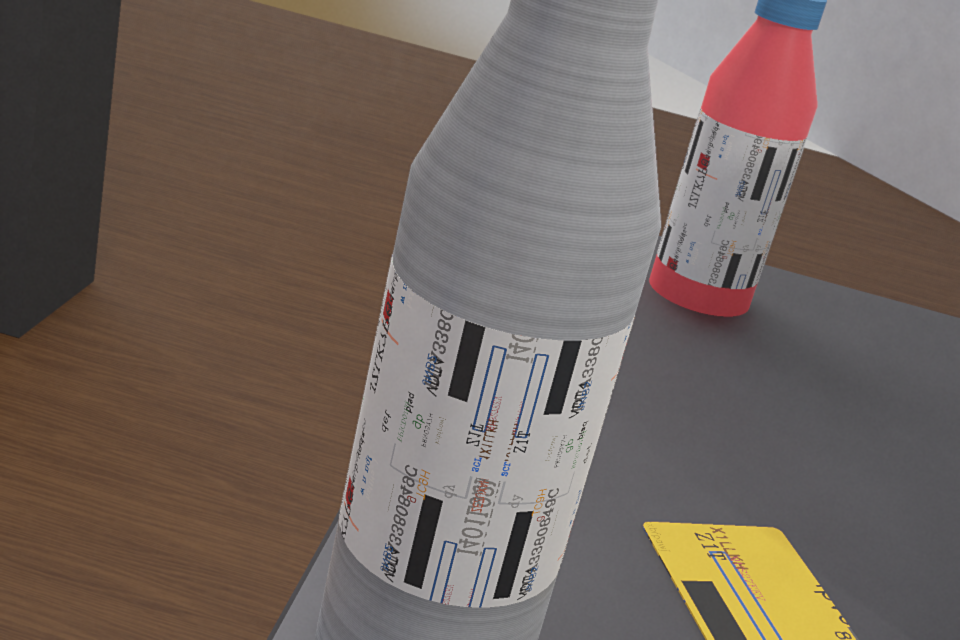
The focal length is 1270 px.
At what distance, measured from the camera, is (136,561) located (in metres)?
1.803

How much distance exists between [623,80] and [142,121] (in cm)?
335.3

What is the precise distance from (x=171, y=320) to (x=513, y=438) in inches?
89.00

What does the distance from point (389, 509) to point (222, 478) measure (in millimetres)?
1779

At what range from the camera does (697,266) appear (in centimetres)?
61.4

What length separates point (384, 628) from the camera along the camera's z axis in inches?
12.56

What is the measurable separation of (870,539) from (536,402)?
225mm

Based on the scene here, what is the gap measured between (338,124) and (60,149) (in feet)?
5.338

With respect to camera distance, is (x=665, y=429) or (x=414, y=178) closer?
(x=414, y=178)

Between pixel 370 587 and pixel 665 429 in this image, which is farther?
pixel 665 429

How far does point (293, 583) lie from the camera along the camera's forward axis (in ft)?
6.019

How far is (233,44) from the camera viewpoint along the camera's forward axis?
434.2 cm

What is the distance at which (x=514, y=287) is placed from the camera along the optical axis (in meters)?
0.276

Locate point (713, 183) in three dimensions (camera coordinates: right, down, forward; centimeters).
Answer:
(11.0, -6.4, 59.9)

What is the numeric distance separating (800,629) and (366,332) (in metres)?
2.229

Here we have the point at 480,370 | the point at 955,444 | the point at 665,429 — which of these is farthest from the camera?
the point at 955,444

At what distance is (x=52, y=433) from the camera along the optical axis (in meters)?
2.041

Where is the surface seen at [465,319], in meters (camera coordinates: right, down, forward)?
(-0.003, 0.000, 0.281)

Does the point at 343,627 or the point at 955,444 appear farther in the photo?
the point at 955,444

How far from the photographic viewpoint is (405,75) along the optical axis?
4.464 metres

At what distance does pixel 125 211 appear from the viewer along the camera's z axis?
113.73 inches

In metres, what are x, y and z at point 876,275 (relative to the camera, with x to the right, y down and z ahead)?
(1.129, -0.127, 3.626)

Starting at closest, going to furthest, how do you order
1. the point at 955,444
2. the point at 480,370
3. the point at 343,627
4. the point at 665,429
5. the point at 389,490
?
the point at 480,370
the point at 389,490
the point at 343,627
the point at 665,429
the point at 955,444
